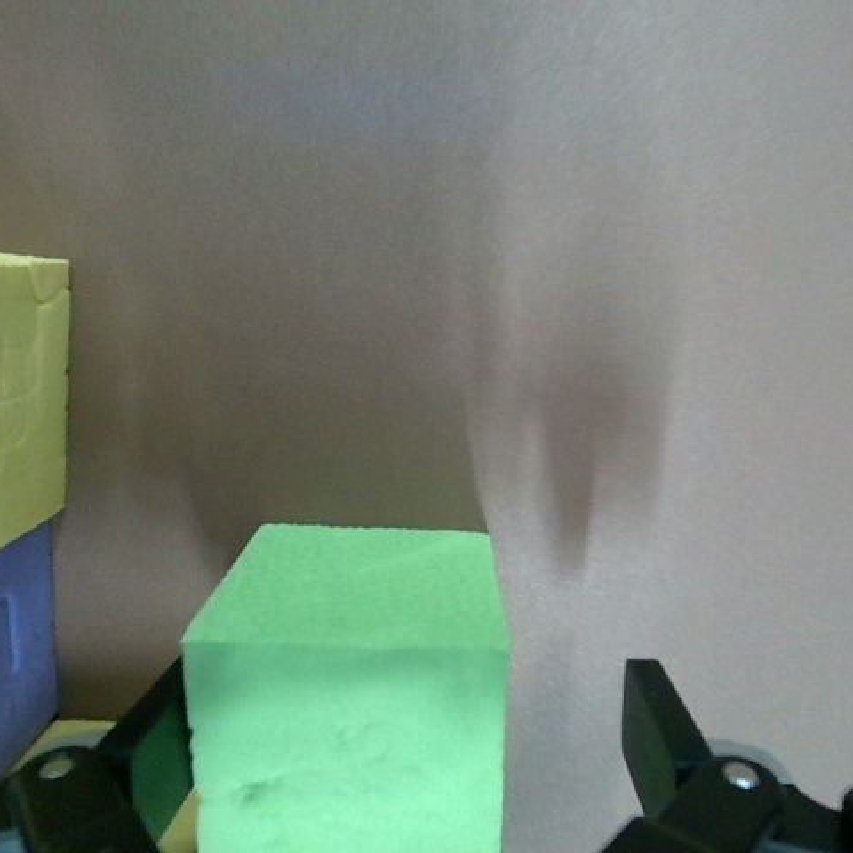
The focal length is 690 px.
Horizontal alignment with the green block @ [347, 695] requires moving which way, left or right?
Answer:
Left.
